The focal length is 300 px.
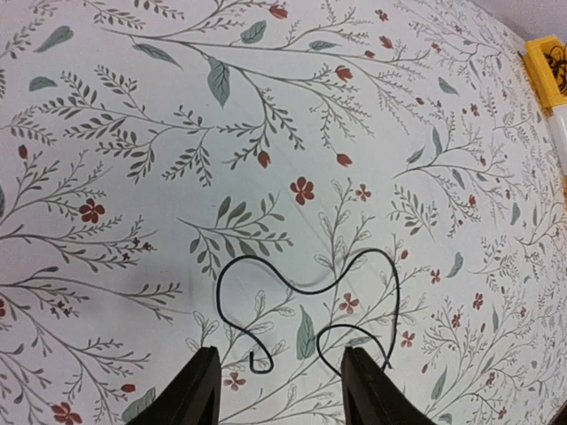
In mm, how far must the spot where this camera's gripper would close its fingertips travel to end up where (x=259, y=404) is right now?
94

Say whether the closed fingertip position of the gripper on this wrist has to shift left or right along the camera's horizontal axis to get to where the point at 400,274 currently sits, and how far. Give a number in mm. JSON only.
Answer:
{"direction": "right", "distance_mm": 87}

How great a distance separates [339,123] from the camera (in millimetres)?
207

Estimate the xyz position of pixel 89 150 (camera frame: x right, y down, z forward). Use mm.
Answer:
(-112, -34, 151)

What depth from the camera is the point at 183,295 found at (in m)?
0.156

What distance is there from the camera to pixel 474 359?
219mm

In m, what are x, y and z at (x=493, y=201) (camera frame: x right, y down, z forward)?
(0.218, -0.007, 0.257)

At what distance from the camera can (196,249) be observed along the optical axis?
16.3 cm

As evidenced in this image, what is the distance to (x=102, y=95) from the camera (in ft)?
0.517

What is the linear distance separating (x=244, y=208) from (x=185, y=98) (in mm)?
79

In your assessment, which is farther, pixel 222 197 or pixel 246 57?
pixel 246 57

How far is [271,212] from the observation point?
180mm

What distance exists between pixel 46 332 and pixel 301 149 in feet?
0.640

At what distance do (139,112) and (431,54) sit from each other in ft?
0.938

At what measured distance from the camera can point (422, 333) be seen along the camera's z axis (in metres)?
0.202

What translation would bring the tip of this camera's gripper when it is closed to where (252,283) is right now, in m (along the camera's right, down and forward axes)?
(-0.017, -0.008, 0.076)

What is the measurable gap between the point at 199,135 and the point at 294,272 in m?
0.101

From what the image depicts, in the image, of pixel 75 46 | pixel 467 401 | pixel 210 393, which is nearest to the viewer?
pixel 210 393

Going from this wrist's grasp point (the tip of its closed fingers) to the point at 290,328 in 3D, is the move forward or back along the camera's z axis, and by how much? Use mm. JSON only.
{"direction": "forward", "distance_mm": 78}

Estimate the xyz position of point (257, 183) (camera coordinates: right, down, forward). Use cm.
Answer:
(-1.4, -1.5, 18.1)

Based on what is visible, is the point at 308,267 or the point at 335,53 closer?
the point at 308,267

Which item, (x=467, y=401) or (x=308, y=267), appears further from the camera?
(x=467, y=401)

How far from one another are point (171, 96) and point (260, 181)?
7.8 centimetres

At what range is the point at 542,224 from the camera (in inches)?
11.59

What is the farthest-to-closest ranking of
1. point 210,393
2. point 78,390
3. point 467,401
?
point 467,401 > point 78,390 > point 210,393

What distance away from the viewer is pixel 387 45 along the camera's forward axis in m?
0.242

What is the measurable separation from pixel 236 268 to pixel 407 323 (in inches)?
5.27
